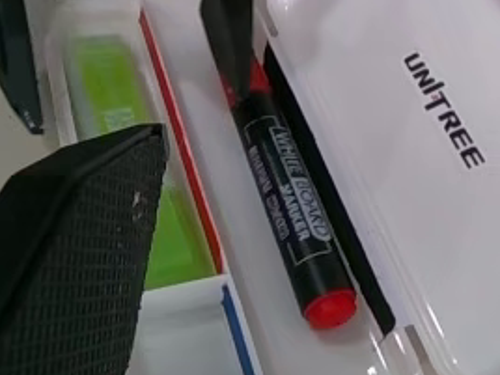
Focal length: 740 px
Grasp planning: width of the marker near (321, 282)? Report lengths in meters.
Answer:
0.019 meters.
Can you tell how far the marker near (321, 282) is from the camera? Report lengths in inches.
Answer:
9.5 inches.
